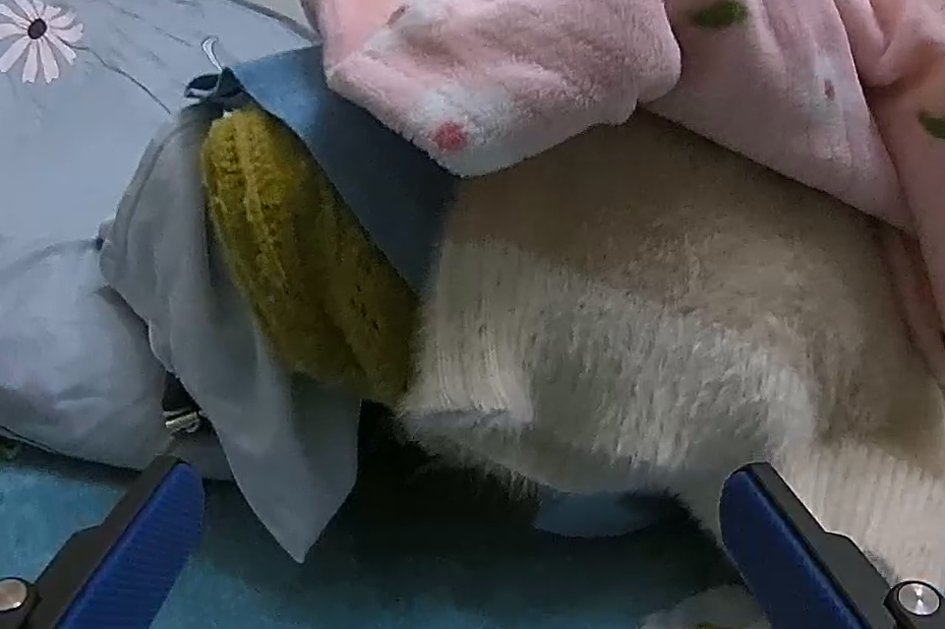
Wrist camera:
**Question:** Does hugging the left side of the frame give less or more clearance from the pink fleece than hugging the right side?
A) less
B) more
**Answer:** B) more

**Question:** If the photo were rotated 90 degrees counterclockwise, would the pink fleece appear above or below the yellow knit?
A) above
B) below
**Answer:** A) above

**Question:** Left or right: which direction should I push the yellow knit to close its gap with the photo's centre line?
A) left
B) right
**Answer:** B) right

